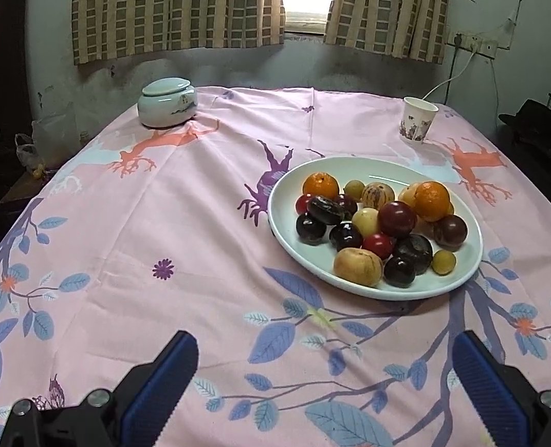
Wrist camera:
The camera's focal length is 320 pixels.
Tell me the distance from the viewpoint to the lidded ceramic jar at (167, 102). 59.3 centimeters
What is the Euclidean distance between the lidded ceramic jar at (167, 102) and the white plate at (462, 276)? 60.3 centimeters
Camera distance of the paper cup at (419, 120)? 53.7 centimeters
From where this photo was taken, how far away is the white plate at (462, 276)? 26.4 centimeters
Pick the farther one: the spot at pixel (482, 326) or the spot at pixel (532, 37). the spot at pixel (532, 37)
